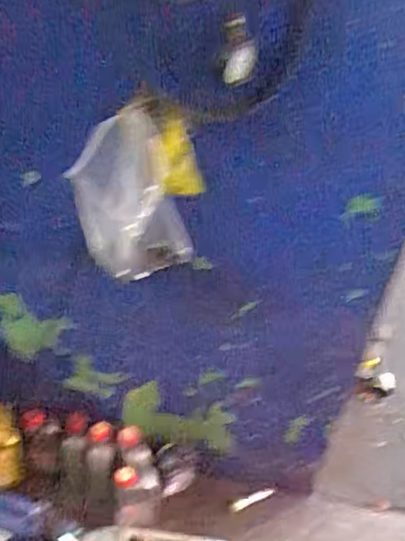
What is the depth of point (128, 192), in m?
0.939
